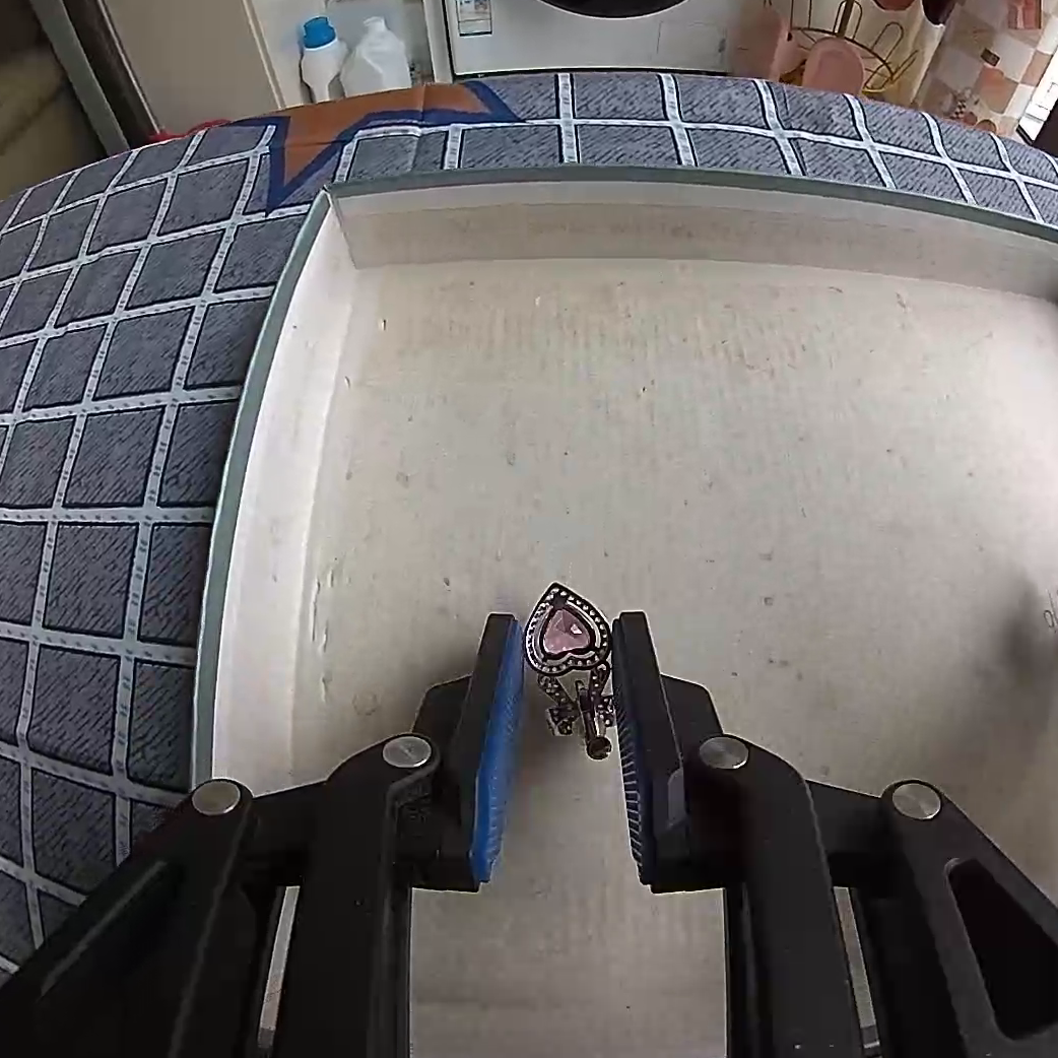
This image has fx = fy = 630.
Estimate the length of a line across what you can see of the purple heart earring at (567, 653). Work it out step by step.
Actual size ≈ 3.2 cm
Edges: (566, 587), (569, 734)
Size in pixels = sqrt((569 - 566)^2 + (734 - 587)^2) = 147 px
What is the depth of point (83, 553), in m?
0.146
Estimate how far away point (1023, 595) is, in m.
0.137
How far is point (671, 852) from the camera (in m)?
0.062
